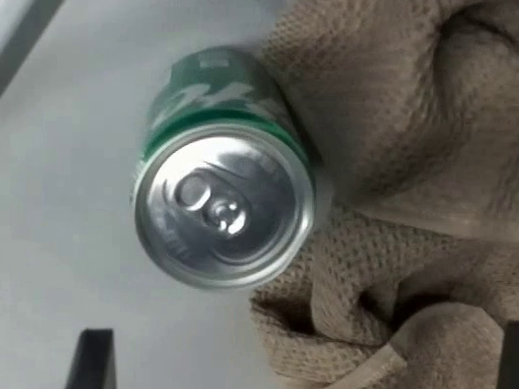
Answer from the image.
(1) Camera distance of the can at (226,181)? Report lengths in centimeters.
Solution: Looks like 20.8 cm.
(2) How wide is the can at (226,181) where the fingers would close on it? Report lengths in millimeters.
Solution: Best guess: 49 mm.
